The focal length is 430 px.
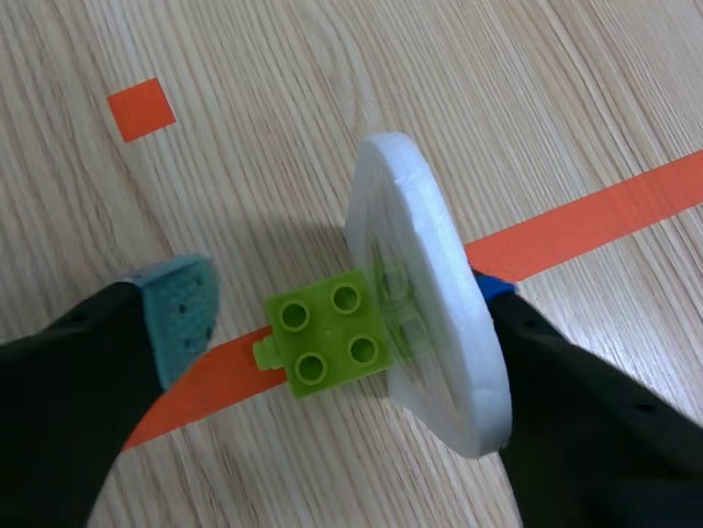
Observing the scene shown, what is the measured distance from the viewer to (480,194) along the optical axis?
174 millimetres

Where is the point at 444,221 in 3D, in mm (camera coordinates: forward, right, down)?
(82, 16, -8)

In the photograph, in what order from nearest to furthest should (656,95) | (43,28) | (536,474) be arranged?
(536,474) < (43,28) < (656,95)

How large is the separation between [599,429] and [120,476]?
5.72 inches

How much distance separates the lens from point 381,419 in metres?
0.15

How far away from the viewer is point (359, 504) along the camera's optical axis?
0.483 ft

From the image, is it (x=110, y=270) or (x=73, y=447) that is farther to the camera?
(x=110, y=270)

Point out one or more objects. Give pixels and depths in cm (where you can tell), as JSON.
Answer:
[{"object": "card", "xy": [434, 331]}, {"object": "small lime-green brick", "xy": [331, 336], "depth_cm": 13.7}]

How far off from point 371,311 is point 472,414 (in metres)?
0.06

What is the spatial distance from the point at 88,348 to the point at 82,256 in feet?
0.24

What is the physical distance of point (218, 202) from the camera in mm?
162

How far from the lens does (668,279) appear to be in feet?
0.57

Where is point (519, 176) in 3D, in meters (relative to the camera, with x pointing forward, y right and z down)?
(0.177, 0.066, -0.035)

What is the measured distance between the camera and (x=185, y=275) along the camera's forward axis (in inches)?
5.47

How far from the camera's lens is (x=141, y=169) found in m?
0.16

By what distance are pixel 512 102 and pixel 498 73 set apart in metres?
0.01

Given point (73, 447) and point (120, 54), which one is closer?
point (73, 447)

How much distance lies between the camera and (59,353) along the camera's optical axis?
0.09 metres
